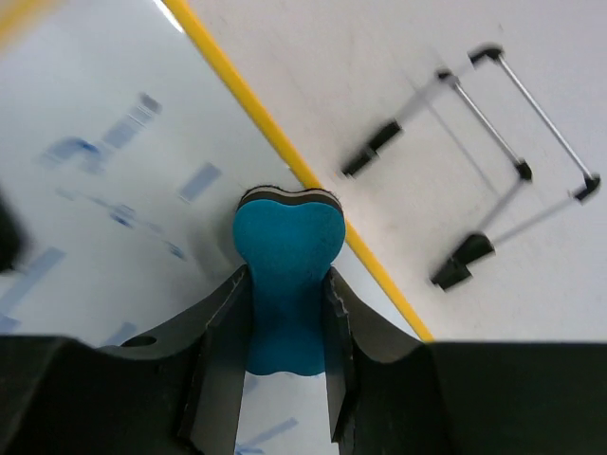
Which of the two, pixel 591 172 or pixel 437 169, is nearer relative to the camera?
pixel 437 169

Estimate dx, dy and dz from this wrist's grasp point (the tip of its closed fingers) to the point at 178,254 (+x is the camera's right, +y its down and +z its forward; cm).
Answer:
(-4.3, -0.8, -0.4)

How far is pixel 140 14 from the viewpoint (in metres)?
0.109

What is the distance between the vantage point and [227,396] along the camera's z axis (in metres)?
0.088

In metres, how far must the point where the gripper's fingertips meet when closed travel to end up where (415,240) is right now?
0.262

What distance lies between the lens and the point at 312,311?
0.431 ft

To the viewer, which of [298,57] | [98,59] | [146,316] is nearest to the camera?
[98,59]

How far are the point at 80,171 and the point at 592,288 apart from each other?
523 mm

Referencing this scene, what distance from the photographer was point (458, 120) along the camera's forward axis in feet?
1.316

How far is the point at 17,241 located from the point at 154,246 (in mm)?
43

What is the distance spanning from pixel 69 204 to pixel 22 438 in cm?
11.9

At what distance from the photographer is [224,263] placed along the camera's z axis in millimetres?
150

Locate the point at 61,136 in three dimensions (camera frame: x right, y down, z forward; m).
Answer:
(-0.079, -0.031, 0.120)

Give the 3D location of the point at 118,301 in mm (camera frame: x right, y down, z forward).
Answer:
(-74, 27, 146)

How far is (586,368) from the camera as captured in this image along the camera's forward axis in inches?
1.33

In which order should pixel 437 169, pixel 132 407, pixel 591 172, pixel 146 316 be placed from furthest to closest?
pixel 591 172
pixel 437 169
pixel 146 316
pixel 132 407

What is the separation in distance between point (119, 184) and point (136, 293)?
0.044m

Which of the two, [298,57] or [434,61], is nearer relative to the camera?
[298,57]

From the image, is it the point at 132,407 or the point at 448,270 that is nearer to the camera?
the point at 132,407

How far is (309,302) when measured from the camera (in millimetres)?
130

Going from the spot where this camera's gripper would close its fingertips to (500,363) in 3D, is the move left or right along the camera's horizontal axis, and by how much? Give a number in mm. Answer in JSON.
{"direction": "right", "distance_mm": 24}

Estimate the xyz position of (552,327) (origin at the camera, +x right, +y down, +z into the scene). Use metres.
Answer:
(0.281, 0.107, 0.415)

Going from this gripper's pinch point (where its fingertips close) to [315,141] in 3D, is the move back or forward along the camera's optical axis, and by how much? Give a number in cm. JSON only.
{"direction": "forward", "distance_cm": 21.2}

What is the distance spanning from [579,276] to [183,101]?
0.483 m

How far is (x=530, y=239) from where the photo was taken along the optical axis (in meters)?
0.415

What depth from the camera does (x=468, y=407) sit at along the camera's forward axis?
0.102 ft

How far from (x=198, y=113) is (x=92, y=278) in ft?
0.246
